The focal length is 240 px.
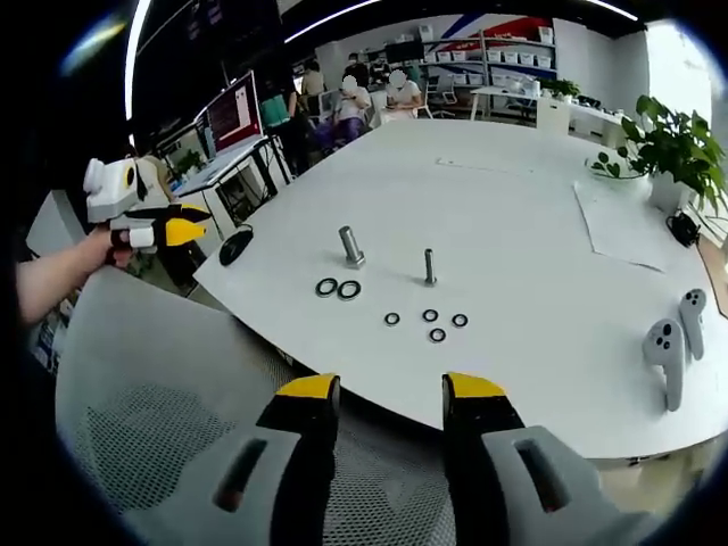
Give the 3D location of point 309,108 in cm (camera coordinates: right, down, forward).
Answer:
(-113.9, -254.5, 302.7)

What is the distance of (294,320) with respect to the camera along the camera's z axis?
0.328 meters

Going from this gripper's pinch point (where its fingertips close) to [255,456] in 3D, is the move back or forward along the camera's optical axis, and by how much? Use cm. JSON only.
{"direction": "back", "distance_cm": 8.1}

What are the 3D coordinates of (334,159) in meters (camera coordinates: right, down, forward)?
(-0.172, -0.403, 0.798)

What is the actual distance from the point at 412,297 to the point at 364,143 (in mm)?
793

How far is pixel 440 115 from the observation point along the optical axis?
4.125m

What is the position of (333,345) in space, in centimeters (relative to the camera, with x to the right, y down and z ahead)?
(-6.1, 9.5, 28.8)

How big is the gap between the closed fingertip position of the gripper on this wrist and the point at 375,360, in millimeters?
146

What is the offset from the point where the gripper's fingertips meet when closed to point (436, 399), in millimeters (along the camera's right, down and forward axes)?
(44, 79, 90)

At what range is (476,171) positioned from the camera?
1.762 ft

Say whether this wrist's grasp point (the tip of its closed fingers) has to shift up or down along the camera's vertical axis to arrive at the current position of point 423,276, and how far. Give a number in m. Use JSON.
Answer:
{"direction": "up", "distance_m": 0.046}

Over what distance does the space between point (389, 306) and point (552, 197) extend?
430 mm

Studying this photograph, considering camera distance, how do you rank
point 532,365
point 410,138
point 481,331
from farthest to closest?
1. point 410,138
2. point 481,331
3. point 532,365

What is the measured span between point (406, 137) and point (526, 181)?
546 mm

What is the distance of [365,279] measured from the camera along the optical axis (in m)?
0.357

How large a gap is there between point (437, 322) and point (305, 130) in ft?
11.267

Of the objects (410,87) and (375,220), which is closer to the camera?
(375,220)

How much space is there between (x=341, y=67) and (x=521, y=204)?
18.233 ft

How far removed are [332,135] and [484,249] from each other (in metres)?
2.965

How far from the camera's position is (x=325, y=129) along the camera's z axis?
265.5 centimetres

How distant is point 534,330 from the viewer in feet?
0.792

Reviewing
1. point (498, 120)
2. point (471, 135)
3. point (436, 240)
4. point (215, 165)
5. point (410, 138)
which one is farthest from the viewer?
point (498, 120)

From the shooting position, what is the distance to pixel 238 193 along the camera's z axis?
222.8cm

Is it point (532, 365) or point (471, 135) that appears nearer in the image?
point (532, 365)

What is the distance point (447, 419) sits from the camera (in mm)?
83

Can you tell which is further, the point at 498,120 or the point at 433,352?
the point at 498,120

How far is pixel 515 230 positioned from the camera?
36.4 centimetres
